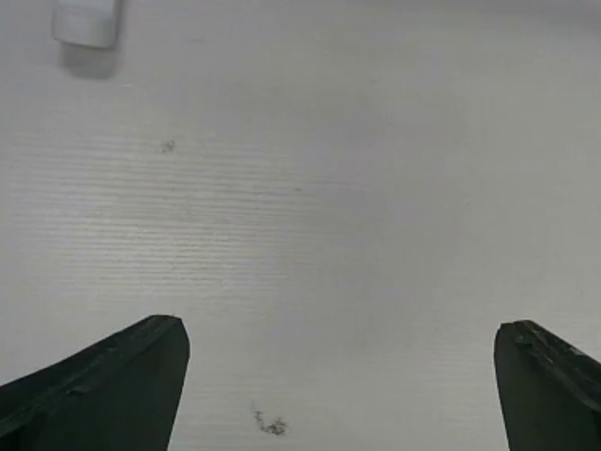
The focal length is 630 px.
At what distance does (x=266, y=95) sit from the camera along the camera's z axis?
1.225ft

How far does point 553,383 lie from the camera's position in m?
0.098

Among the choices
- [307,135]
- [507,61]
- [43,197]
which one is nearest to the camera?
[43,197]

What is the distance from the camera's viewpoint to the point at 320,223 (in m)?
0.355

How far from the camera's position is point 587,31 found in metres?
0.412

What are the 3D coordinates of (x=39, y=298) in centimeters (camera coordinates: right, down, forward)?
(-13.1, 3.7, 32.7)

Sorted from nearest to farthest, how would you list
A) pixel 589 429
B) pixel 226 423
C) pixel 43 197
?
pixel 589 429 < pixel 226 423 < pixel 43 197

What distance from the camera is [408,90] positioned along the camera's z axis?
38.5 cm

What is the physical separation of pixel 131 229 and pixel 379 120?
0.510ft

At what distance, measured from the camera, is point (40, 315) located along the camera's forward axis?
32.5 centimetres

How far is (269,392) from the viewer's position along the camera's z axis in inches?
12.79

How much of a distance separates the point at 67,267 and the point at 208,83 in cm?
12.9

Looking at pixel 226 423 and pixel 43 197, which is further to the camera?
pixel 43 197

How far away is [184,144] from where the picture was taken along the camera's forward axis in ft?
1.179

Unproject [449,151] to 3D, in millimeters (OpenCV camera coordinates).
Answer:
(91, -45, 376)

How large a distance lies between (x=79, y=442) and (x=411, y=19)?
0.360 meters

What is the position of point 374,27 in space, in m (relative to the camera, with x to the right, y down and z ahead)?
(0.047, -0.123, 0.395)

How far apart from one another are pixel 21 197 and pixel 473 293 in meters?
0.251

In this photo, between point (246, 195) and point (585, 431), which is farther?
point (246, 195)

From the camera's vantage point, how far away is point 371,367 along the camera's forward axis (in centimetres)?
33.4

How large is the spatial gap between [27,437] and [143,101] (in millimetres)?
301

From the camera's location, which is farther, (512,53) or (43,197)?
(512,53)

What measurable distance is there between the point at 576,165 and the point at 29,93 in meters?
0.324
